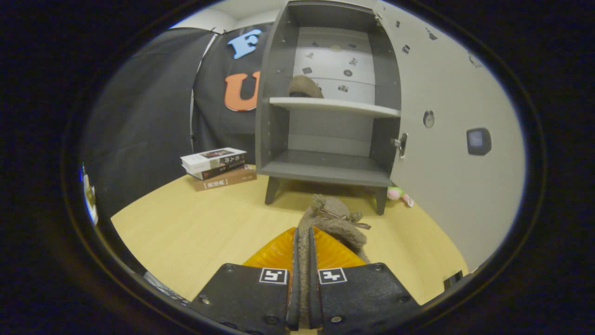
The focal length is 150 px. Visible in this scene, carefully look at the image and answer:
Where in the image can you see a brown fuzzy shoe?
(337, 223)

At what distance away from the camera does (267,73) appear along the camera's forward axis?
0.290 meters

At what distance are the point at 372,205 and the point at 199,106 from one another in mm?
1115

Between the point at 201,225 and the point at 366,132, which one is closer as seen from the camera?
the point at 201,225

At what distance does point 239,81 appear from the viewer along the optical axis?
2.210ft

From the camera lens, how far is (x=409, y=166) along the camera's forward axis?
0.259 meters

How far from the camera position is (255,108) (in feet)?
2.385

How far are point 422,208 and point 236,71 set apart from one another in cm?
108.0

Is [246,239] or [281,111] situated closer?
[246,239]

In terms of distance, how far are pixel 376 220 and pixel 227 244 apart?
40.1 centimetres

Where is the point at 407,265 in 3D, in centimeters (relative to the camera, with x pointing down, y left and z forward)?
(22.8, -22.7, 20.6)

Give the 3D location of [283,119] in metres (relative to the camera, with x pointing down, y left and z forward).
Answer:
(-0.216, 0.066, 0.502)

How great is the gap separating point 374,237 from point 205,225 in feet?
1.439

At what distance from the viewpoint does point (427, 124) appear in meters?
0.188

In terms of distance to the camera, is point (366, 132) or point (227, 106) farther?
point (227, 106)

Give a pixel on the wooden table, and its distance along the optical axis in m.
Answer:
(186, 228), 0.290 m

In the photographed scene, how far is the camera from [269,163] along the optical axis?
17.41 inches

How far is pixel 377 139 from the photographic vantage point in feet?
1.612

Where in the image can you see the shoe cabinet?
(325, 93)

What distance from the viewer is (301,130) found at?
23.66 inches
